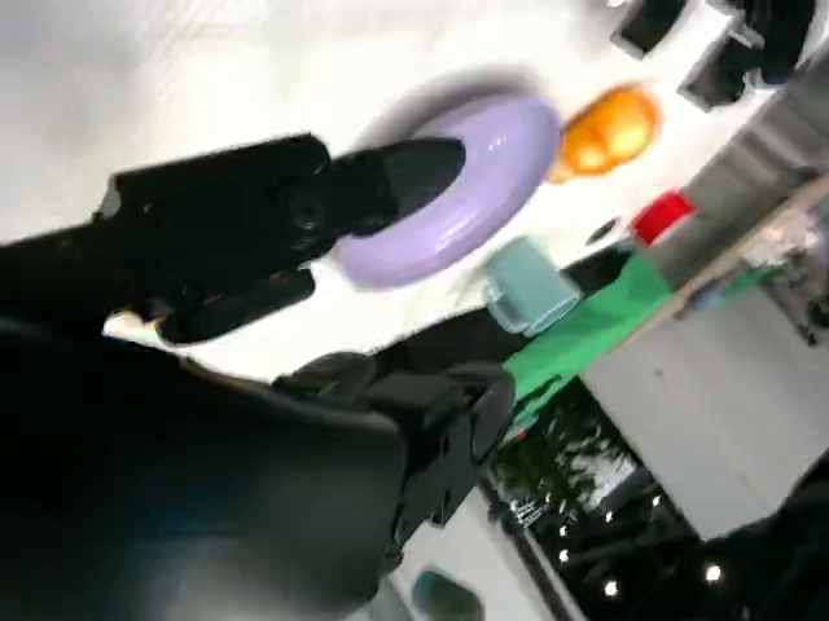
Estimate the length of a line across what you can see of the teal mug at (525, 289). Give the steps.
Physical size ≈ 9.3 cm
Endpoints: (496, 319), (551, 264)
Size in pixels = √((551 - 496)² + (319 - 264)²) = 78 px
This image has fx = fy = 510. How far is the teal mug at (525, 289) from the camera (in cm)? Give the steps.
Depth = focal length × physical size / size in pixels = 510 × 9.3 / 78 = 60.8 cm
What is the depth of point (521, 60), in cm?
32.9
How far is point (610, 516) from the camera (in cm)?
475.0
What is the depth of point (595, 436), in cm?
442.0
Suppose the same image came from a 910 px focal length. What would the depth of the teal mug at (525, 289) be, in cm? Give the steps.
Depth = focal length × physical size / size in pixels = 910 × 9.3 / 78 = 108.5 cm
